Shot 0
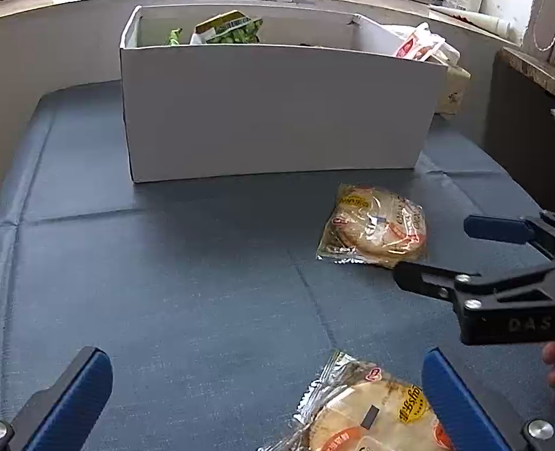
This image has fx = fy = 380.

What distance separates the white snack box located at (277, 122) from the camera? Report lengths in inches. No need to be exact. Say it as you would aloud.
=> Twelve inches.
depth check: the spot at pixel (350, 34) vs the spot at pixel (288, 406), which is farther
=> The spot at pixel (350, 34).
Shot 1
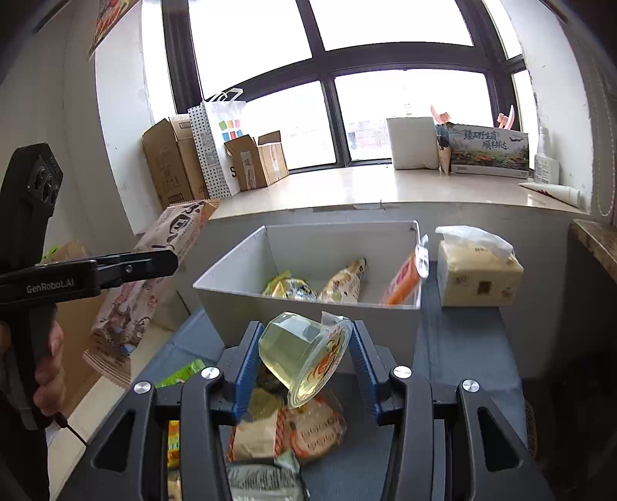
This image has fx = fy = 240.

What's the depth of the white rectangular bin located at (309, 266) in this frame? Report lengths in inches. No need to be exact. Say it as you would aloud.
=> Eighteen inches.
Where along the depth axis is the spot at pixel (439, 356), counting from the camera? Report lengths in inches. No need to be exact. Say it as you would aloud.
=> Ten inches.
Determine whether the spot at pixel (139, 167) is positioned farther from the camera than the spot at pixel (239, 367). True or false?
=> True.
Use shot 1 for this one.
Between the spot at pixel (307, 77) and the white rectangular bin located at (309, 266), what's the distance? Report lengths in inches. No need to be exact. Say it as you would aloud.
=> Thirty-three inches.
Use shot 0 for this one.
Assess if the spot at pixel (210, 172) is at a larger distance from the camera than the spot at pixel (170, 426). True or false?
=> True.
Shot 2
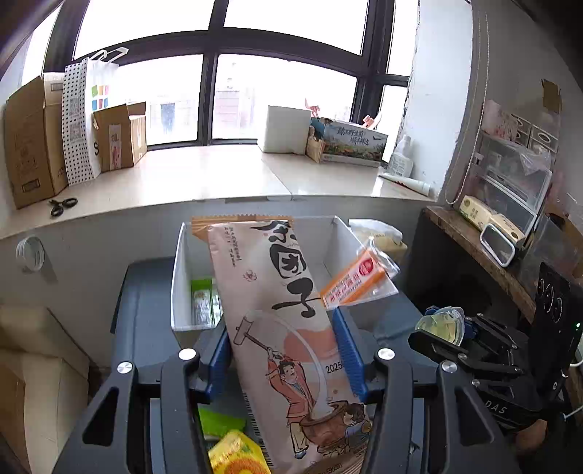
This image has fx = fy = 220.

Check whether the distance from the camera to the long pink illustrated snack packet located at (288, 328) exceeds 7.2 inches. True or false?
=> False.
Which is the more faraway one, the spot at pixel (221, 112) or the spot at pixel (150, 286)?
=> The spot at pixel (221, 112).
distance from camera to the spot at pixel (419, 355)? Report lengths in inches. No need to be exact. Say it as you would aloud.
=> Thirteen inches.
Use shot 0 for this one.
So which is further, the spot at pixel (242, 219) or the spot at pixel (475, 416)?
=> The spot at pixel (242, 219).
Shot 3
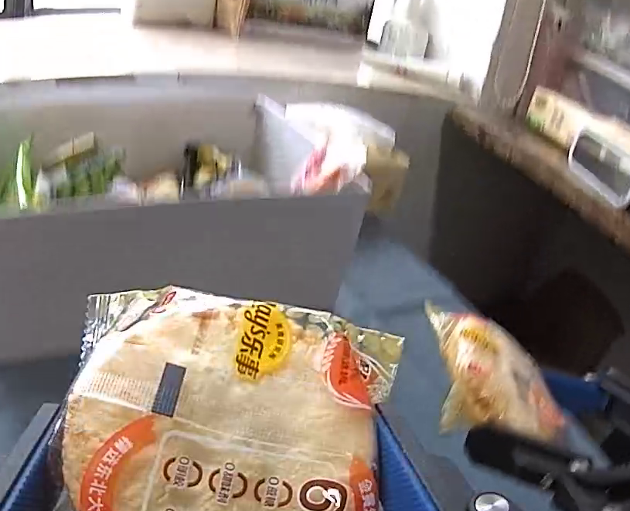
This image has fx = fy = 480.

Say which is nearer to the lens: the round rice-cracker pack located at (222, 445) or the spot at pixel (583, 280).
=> The round rice-cracker pack located at (222, 445).
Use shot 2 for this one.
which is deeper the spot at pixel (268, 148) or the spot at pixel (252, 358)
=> The spot at pixel (268, 148).
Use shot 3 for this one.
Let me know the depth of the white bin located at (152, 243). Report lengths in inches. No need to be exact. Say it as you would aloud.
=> Eleven inches.
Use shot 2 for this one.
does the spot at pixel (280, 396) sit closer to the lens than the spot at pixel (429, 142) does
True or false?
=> True.
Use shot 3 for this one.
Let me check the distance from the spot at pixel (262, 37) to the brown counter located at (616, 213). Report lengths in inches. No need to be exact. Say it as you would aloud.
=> Twenty-seven inches.
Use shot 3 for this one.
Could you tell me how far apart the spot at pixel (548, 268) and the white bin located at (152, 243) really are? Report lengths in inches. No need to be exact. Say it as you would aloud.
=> Fifty-five inches.
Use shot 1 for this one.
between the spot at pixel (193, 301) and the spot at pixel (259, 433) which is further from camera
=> The spot at pixel (193, 301).
